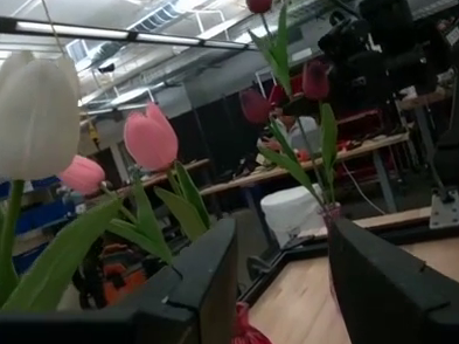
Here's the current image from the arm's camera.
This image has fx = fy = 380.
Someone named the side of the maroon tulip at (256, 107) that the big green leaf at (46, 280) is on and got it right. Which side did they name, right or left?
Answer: left
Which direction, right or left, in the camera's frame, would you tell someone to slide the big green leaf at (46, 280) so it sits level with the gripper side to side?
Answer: right
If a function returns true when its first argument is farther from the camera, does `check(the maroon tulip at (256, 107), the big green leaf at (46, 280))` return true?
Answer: yes
